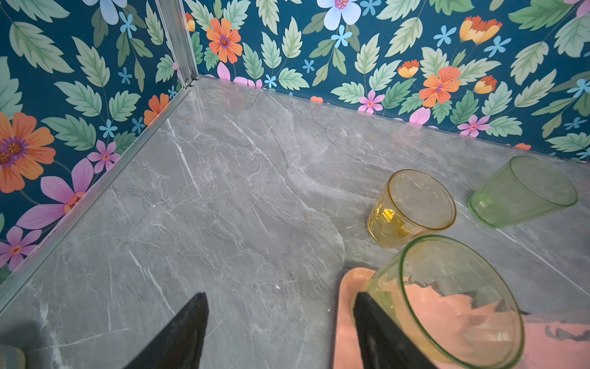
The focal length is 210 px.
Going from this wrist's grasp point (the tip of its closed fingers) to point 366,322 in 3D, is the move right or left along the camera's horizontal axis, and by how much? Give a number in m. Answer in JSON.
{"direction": "right", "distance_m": 0.034}

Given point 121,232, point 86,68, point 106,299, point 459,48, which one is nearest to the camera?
point 106,299

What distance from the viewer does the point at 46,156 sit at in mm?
311

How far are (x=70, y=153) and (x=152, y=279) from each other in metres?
0.260

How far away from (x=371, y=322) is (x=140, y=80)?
0.563 meters

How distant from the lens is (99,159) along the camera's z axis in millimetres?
393

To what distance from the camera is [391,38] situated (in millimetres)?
411

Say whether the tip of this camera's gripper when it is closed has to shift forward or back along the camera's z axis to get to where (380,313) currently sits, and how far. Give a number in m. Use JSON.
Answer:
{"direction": "back", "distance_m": 0.017}

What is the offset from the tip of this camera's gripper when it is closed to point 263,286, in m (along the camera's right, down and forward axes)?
(-0.025, 0.072, 0.178)

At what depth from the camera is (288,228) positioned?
0.320 m

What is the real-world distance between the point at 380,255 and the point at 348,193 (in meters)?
0.106

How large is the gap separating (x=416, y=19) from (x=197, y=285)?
1.825 ft

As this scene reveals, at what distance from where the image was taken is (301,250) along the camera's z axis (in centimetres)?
30.3

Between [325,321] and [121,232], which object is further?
[121,232]

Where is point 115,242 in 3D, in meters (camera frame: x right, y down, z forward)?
(-0.234, 0.073, 0.288)

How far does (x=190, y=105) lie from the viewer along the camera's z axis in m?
0.463

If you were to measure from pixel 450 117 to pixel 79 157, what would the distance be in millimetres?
772

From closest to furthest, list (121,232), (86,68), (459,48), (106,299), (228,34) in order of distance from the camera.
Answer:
(106,299), (121,232), (86,68), (459,48), (228,34)

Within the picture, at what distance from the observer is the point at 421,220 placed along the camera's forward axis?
0.281 meters

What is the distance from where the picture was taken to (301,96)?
54.1 centimetres

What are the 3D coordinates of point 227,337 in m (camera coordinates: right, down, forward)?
(-0.064, 0.164, 0.240)

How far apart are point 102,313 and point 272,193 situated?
0.257 m

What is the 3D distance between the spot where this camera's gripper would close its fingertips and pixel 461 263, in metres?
0.166

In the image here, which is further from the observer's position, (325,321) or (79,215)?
(79,215)

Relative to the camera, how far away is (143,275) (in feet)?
0.883

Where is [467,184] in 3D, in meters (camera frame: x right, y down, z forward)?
(0.358, -0.004, 0.400)

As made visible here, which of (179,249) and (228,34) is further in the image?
(228,34)
